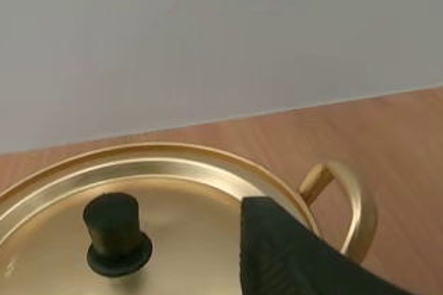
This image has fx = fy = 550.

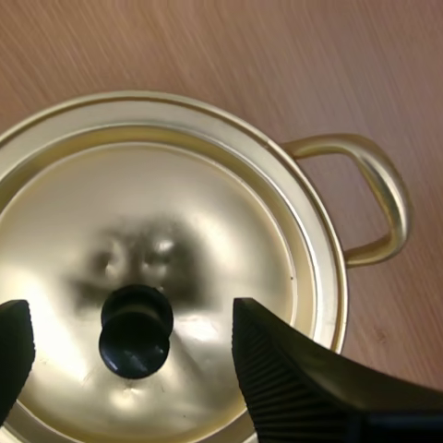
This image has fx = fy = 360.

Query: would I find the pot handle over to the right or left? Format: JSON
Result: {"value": "right"}
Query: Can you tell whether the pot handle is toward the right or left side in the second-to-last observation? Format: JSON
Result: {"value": "right"}
